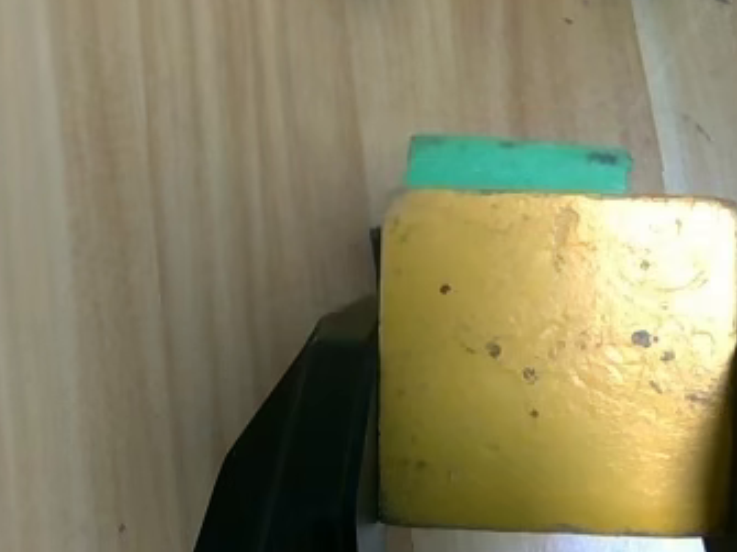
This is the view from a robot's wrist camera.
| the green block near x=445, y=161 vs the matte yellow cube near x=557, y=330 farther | the green block |
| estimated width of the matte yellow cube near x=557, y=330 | 1.6 in |
